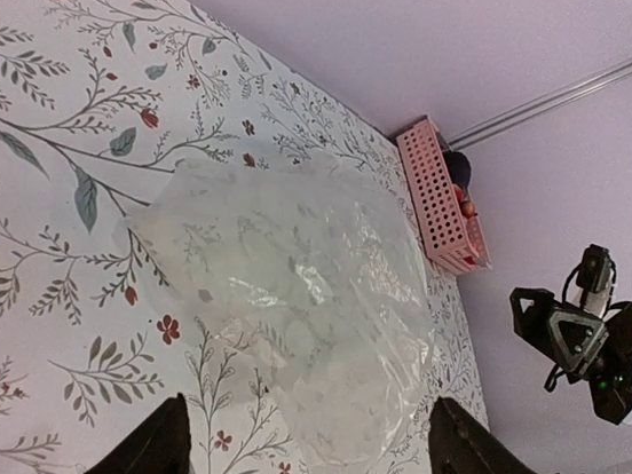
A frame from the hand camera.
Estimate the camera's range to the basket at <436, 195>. 68.8 centimetres
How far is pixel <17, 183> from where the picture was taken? 16.3 centimetres
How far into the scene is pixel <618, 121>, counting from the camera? 67.0 centimetres
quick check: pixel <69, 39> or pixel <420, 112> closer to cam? pixel <69, 39>
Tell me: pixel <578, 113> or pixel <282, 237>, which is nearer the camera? pixel <282, 237>
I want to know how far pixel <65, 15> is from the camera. 20.9 centimetres
